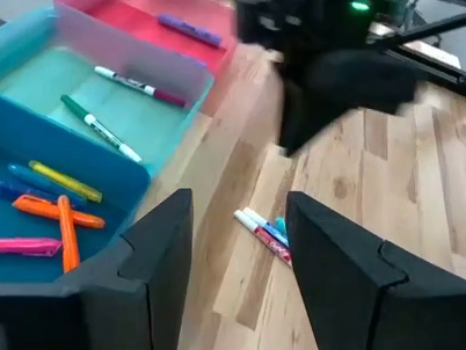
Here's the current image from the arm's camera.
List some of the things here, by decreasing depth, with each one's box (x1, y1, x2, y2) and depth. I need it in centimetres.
purple marker: [158, 14, 221, 48]; 64.0 cm
maroon marker: [94, 66, 185, 108]; 51.9 cm
green marker: [60, 95, 141, 162]; 46.6 cm
red marker: [234, 211, 291, 265]; 40.8 cm
yellow pen: [29, 160, 102, 203]; 38.6 cm
blue pen: [7, 163, 83, 203]; 38.3 cm
orange pen: [13, 195, 105, 228]; 36.2 cm
orange pen: [58, 195, 80, 274]; 34.1 cm

